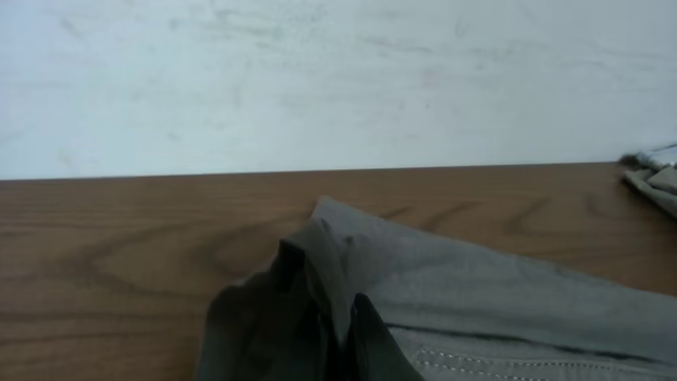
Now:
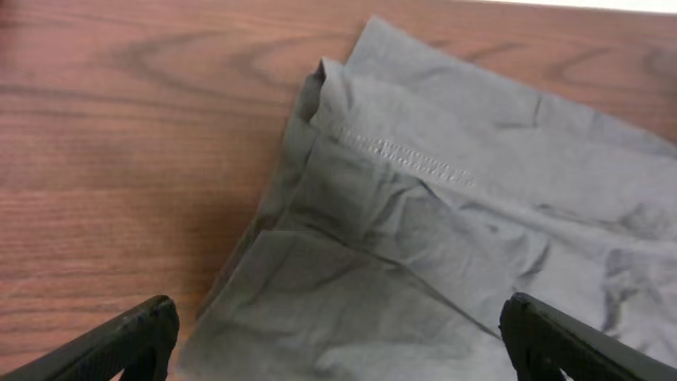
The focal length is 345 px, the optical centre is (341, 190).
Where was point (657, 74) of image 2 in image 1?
[601, 216]
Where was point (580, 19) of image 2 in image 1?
[519, 175]
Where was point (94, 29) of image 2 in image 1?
[47, 236]
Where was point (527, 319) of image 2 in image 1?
on the gripper
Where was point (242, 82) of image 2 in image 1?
[202, 276]
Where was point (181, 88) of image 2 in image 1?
[133, 292]
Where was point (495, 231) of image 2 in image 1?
out of view
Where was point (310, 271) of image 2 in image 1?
out of view
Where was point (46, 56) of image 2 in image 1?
out of view
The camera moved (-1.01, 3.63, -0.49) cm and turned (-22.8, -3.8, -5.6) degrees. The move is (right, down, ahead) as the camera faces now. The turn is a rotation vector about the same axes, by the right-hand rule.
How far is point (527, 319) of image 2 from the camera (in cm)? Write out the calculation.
Match in image 1: it moves with the camera, so can't triangulate
Estimated depth: about 8.3 cm
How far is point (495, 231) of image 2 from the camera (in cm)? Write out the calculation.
Match in image 1: out of view, so can't triangulate
Estimated depth: about 26.6 cm
